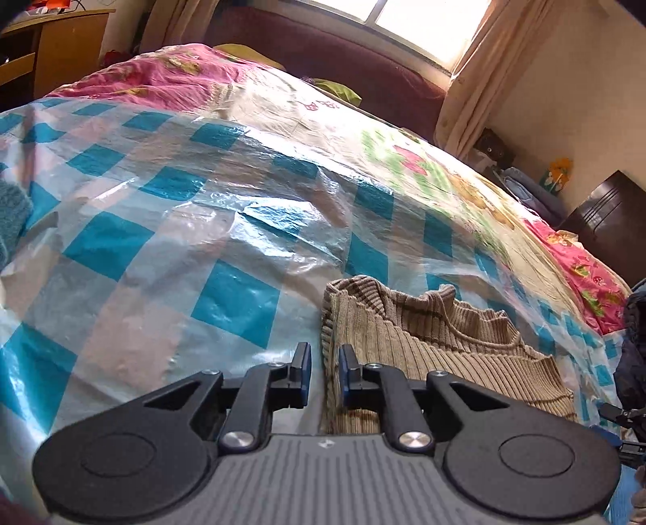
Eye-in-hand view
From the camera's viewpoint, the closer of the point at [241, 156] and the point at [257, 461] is the point at [257, 461].
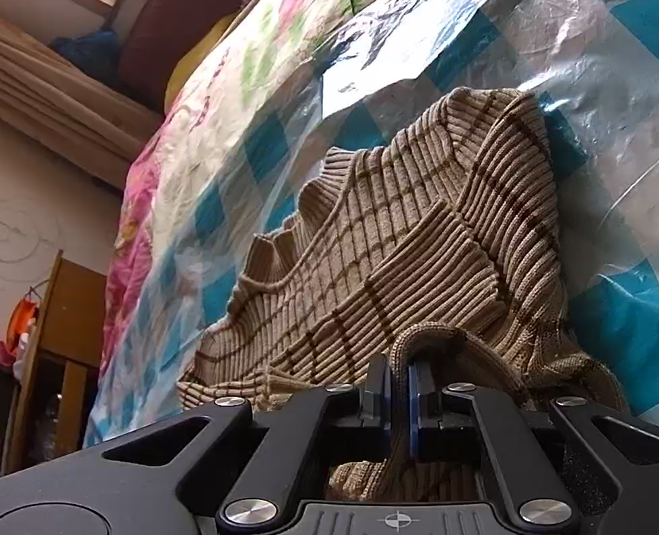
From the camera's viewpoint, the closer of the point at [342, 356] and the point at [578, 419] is the point at [578, 419].
